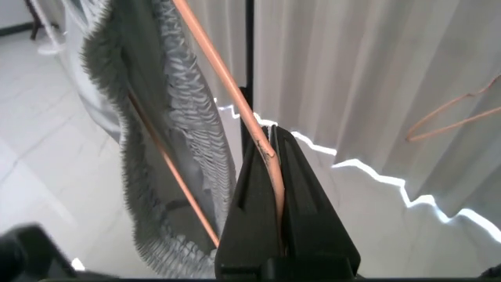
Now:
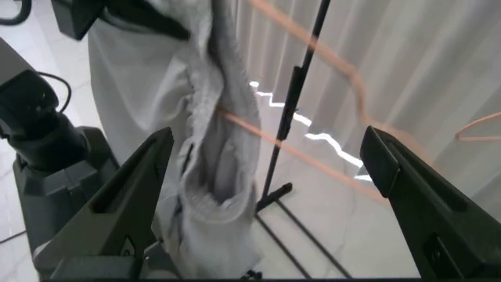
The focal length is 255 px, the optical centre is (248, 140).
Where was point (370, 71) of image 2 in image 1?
[318, 66]
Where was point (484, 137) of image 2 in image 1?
[434, 104]
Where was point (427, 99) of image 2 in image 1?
[376, 81]
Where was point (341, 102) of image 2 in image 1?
[299, 100]
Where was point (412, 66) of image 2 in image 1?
[354, 53]
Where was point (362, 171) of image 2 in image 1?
[337, 161]
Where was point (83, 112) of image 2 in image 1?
[38, 180]
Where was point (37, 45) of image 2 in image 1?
out of view
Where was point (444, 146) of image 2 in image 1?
[403, 120]
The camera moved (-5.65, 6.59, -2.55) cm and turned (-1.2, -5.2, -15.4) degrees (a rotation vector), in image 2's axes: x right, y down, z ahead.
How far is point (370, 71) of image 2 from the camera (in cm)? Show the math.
Same point in image 1: (318, 66)
Lens distortion: small
Corrected for the turn = (318, 66) rotated by (1.2, 5.2, 15.4) degrees = (363, 83)
Disparity in y = 83 - 71 = 12 px
Pixels from centre = 83 - 140 = -57 px
Depth = (focal length × move down - pixels from centre × move ahead) / disparity = (255 × 6.59 - (-57) × (-2.55)) / 12 = (1680.45 - 145.35) / 12 = 1535.1 / 12 = 127.9 cm
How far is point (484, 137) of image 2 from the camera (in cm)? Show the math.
Same point in image 1: (434, 104)
Lens distortion: small
Corrected for the turn = (434, 104) rotated by (1.2, 5.2, 15.4) degrees = (476, 154)
Disparity in y = 154 - 137 = 17 px
Pixels from centre = 154 - 140 = 14 px
Depth = (focal length × move down - pixels from centre × move ahead) / disparity = (255 × 6.59 - 14 × (-2.55)) / 17 = (1680.45 - (-35.7)) / 17 = 1716.15 / 17 = 101.0 cm
